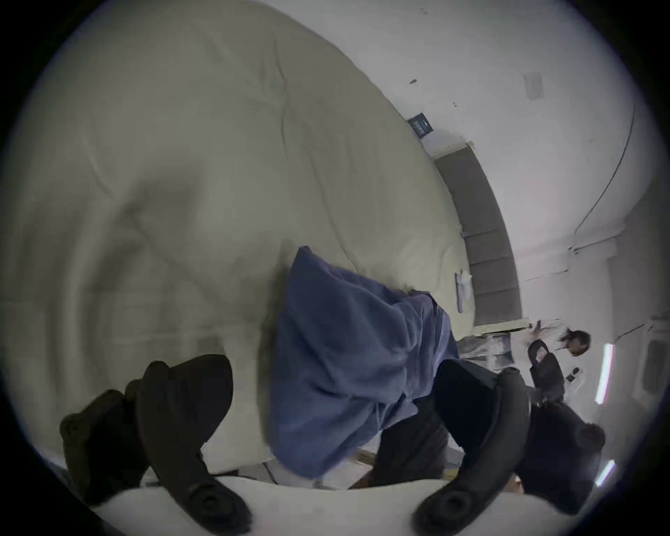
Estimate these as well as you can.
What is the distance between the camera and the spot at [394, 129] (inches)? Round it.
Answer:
The spot at [394, 129] sits about 21 in away.
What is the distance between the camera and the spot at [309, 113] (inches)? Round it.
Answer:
The spot at [309, 113] sits about 8 in away.
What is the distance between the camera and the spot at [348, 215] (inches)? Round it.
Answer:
The spot at [348, 215] sits about 8 in away.
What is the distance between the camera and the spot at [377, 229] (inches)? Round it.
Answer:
The spot at [377, 229] sits about 10 in away.
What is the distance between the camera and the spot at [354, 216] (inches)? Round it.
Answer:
The spot at [354, 216] sits about 9 in away.
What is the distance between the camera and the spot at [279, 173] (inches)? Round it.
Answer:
The spot at [279, 173] sits about 6 in away.
